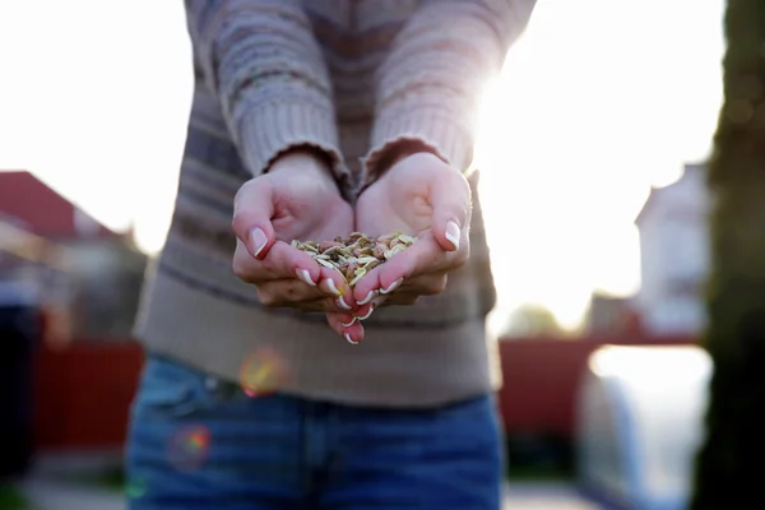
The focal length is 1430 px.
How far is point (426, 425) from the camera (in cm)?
125.4
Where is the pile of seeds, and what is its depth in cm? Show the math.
Location: (356, 253)
Endpoints: (293, 246), (416, 240)
Size in the image = sqrt((416 - 293)^2 + (246 - 240)^2) = 123 px
Real size ≈ 9.6 cm
Depth = focal length * real size / size in the image = 1430 * 9.6 / 123 = 111.6 cm
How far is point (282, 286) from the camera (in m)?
1.053
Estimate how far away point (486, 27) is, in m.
1.285
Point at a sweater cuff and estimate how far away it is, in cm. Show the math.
Location: (288, 135)
Endpoints: (239, 129), (338, 143)
Size in the image = sqrt((338 - 239)^2 + (143 - 129)^2) = 100 px
Real size ≈ 8.5 cm
Depth = focal length * real size / size in the image = 1430 * 8.5 / 100 = 121.5 cm
